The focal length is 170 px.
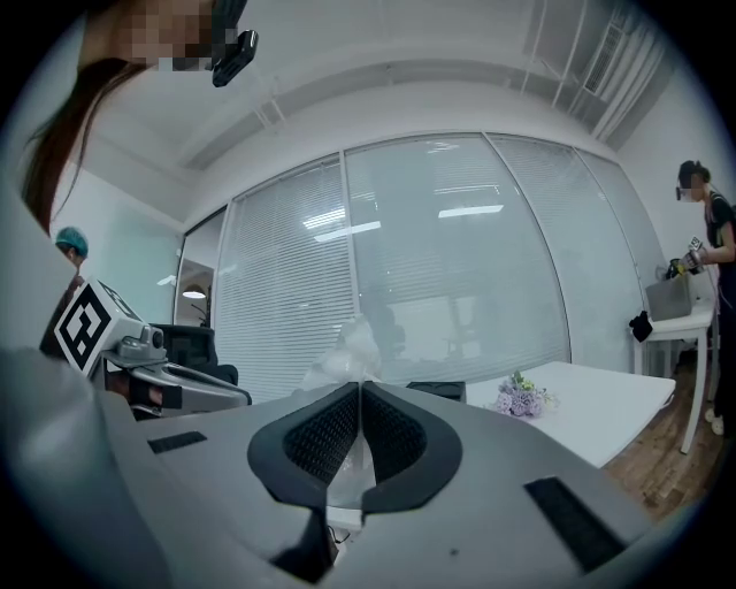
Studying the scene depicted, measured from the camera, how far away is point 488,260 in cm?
73.4

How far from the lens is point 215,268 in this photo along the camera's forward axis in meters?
1.043

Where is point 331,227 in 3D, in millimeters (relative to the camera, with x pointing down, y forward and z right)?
(-378, 935, -207)

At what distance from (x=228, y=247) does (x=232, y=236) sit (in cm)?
9.8

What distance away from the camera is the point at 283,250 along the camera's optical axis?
38.38 inches

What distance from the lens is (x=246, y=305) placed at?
3.138 ft

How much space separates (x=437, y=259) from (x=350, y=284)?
44.0cm

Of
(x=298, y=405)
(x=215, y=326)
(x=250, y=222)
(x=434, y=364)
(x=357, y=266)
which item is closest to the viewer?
(x=298, y=405)

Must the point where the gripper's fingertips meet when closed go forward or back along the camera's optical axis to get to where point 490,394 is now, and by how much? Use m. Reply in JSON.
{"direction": "forward", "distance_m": 0.400}

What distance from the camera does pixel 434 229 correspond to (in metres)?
0.815

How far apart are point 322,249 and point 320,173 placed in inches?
24.47

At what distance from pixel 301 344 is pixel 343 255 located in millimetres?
505

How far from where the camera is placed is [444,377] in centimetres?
68.4

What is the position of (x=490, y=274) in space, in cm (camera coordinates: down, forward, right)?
(-9.2, 72.2, 57.9)

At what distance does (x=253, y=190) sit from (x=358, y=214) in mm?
1002

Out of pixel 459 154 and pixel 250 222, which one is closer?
pixel 459 154

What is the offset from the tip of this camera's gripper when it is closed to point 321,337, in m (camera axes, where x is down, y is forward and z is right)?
(0.163, 0.717, -0.224)

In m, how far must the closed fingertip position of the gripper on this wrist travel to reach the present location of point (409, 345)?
0.685

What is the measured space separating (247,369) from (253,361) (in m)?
0.075

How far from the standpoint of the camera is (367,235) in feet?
2.881

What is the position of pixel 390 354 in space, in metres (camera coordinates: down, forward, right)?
(0.274, 0.749, 0.099)

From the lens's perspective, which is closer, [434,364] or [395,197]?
[434,364]

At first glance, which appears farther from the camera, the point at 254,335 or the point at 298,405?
the point at 254,335

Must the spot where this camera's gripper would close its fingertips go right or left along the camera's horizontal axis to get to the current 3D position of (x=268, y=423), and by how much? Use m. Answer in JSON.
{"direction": "left", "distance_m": 0.035}

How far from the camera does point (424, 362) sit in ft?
2.341

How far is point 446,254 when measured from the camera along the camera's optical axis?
0.780 meters

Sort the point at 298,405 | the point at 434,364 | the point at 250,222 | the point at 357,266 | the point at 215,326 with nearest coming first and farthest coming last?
the point at 298,405 < the point at 434,364 < the point at 357,266 < the point at 215,326 < the point at 250,222
